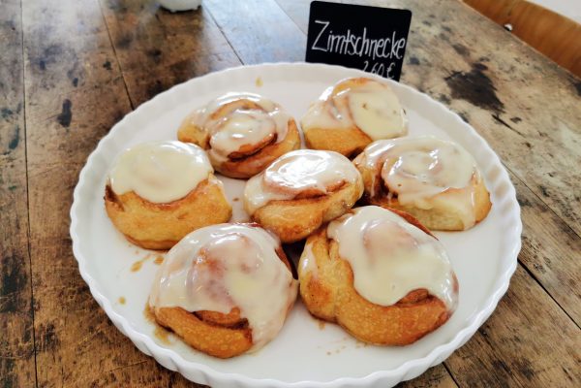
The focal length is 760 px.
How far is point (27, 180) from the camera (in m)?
0.600
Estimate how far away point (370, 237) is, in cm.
47.5
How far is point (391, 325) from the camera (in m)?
0.454
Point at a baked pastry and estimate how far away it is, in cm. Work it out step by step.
Position in the image: (378, 277)
Opposite edges: (304, 252), (455, 303)
Apparent size = sqrt((455 - 304)^2 + (303 - 252)^2) = 159 px
Real size: about 9.8 cm
Depth = focal length * real size / apparent size = 760 * 9.8 / 159 = 46.8 cm
